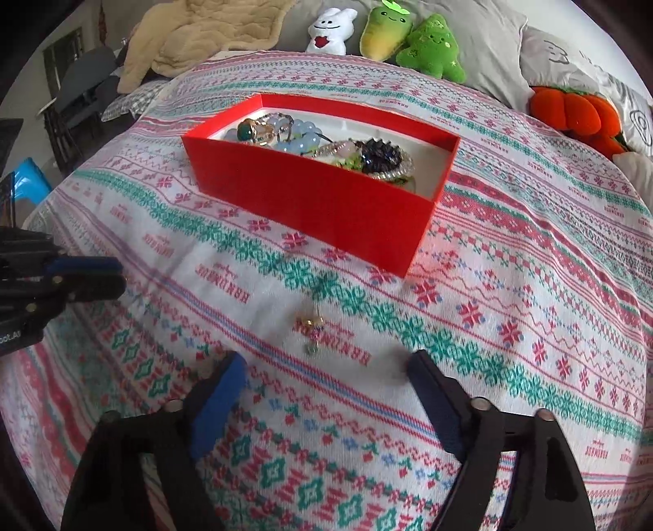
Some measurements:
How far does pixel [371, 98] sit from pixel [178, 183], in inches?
10.4
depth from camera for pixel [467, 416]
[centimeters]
6.2
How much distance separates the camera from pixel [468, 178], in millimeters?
178
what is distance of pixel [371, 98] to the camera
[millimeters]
265
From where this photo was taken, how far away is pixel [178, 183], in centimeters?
18.0
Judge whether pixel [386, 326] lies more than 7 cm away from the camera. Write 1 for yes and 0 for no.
1
